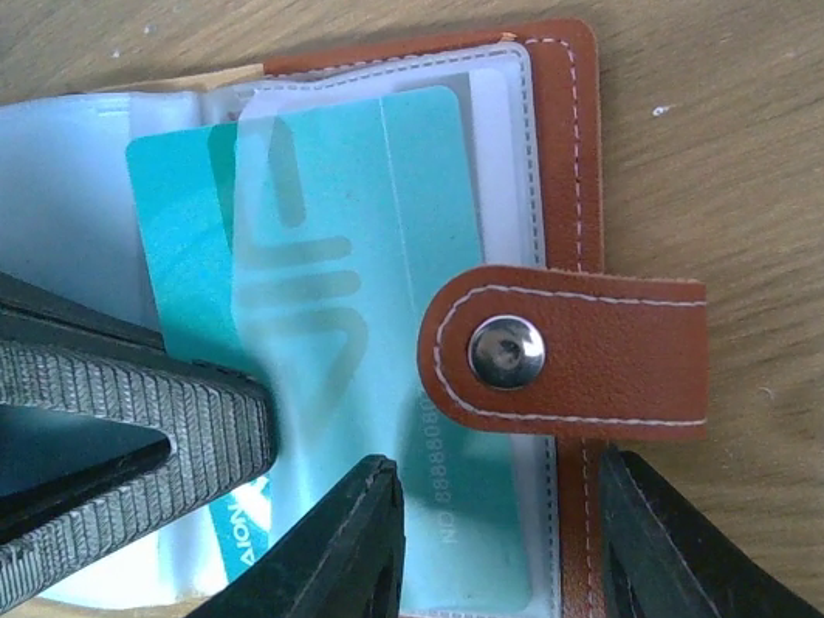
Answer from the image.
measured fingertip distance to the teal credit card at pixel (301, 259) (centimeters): 4.8
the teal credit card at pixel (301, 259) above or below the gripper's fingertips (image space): above
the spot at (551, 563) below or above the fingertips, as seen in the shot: below
